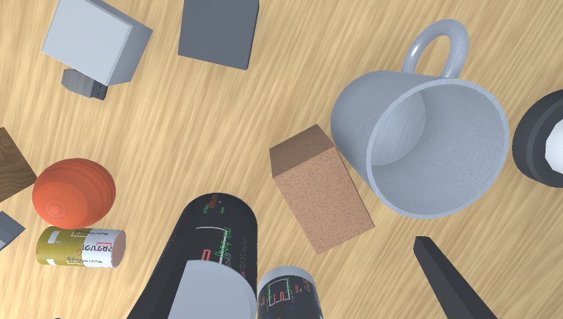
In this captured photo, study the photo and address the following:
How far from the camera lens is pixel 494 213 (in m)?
0.32

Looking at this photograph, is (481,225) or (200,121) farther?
(481,225)

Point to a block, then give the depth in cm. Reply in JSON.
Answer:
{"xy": [219, 29], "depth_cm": 21.0}

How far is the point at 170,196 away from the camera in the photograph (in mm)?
294

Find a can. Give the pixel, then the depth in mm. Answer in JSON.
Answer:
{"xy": [217, 260], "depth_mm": 199}

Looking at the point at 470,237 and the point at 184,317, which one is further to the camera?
the point at 470,237

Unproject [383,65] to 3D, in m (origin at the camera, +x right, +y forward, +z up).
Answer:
(0.086, 0.270, 0.079)

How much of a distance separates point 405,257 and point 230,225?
0.20 meters

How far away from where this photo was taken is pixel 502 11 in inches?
10.35

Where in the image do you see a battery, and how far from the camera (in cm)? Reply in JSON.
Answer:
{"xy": [81, 247], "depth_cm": 27.0}

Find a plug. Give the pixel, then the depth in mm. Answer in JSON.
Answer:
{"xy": [83, 85], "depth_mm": 252}

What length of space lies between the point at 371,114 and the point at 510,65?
0.17 m

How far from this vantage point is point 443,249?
13.08 inches

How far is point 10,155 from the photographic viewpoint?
260mm

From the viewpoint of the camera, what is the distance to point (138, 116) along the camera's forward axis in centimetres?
26.9

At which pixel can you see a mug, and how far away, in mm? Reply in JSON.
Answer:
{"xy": [423, 132], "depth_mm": 285}

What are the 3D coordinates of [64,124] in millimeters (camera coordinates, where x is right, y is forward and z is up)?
(-182, 267, 29)

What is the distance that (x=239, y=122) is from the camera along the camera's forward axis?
0.28 m

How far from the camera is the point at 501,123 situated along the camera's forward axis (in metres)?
0.19

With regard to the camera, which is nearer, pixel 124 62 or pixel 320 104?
pixel 124 62

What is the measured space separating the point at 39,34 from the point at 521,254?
0.49 metres

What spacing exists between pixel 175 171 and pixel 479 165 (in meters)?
0.24

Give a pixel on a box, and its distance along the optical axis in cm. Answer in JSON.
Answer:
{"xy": [318, 189], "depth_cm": 22.1}
